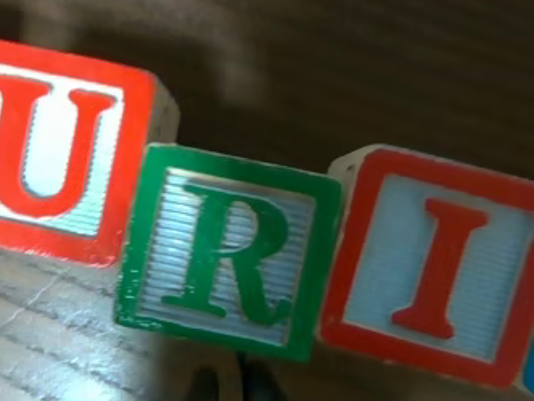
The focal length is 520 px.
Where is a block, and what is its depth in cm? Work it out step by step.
Position in the image: (234, 224)
Edges: (129, 231), (326, 272)
Size in the image = sqrt((326 - 129)^2 + (272 - 231)^2) = 201 px
Actual size ≈ 2.9 cm
Distance from the camera = focal length * actual size / size in the image = 520 * 2.9 / 201 = 7.5 cm
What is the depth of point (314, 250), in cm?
7.6
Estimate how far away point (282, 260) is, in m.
0.076
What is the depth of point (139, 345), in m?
0.109
